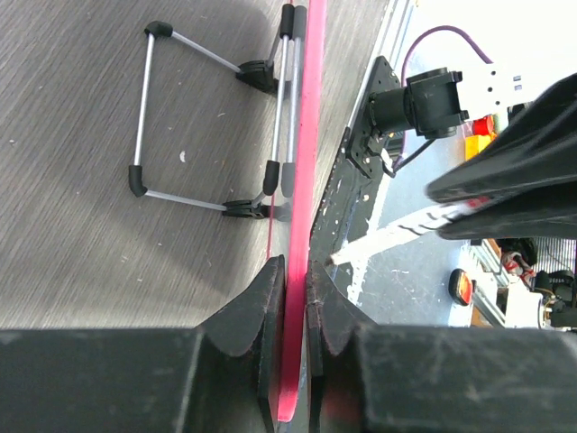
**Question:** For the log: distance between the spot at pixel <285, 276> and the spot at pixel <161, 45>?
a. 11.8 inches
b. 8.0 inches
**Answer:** a

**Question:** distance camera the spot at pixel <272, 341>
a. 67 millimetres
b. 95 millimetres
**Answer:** b

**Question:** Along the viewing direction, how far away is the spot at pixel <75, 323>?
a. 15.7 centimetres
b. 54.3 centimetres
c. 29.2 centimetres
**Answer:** c

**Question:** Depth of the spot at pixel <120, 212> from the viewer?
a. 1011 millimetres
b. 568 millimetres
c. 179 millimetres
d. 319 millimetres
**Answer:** d

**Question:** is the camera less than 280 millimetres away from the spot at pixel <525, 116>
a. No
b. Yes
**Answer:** b

